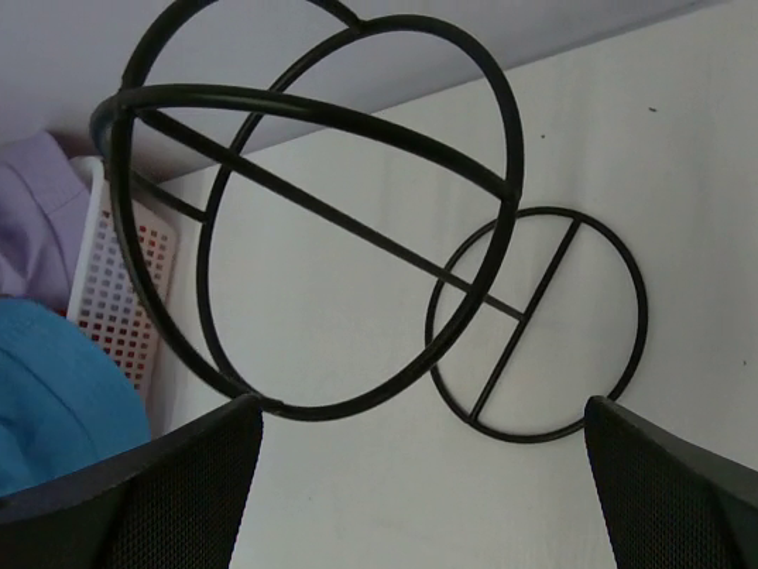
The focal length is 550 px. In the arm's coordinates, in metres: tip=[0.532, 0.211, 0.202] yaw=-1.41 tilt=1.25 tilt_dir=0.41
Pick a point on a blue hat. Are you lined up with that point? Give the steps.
Blue hat: pixel (57, 408)
Going straight down, the gripper lands at: (631, 449)
Error right in the picture ≈ -0.406 m
Error up in the picture ≈ 0.046 m
Picture right, in the arm's axes = (cos(yaw), sin(yaw)) = (cos(-1.41), sin(-1.41)) = (0.160, -0.987)
Picture up, in the arm's axes = (-sin(yaw), cos(yaw)) = (0.987, 0.160)
Move = error right × picture right + error up × picture up = -0.406 × (0.160, -0.987) + 0.046 × (0.987, 0.160) = (-0.020, 0.408) m
New position = tip + move = (0.532, 0.211) + (-0.020, 0.408) = (0.512, 0.619) m
Distance to move = √((-0.020)² + 0.408²) = 0.408 m
Lined up (within 0.02 m)? 0.408 ≥ 0.02, so no
